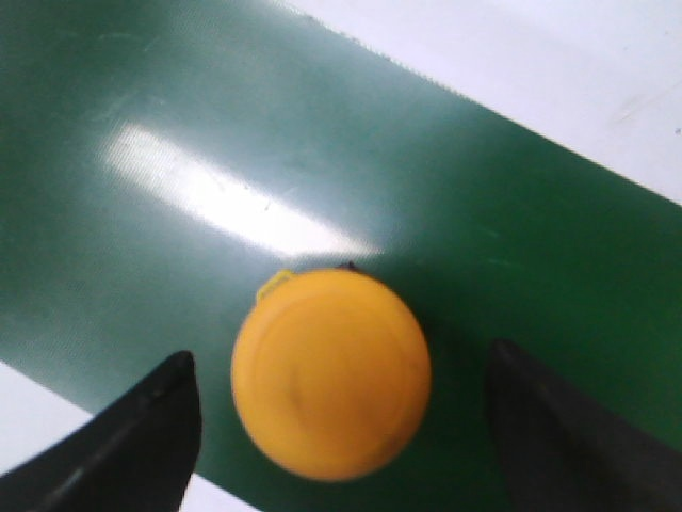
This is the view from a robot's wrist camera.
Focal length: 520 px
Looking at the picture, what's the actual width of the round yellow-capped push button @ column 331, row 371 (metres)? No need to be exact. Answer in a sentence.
The physical width of the round yellow-capped push button @ column 331, row 371 comes out to 0.04m.

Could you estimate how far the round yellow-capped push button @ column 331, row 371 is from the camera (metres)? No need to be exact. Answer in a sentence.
The round yellow-capped push button @ column 331, row 371 appears at a camera distance of 0.11m.

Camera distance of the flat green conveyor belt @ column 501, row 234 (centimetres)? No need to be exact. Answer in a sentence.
The depth of the flat green conveyor belt @ column 501, row 234 is 17cm.

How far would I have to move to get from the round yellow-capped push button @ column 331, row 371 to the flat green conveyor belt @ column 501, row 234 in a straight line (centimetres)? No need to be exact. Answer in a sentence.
In the real scene, the round yellow-capped push button @ column 331, row 371 and the flat green conveyor belt @ column 501, row 234 are separated by 9cm, point to point.

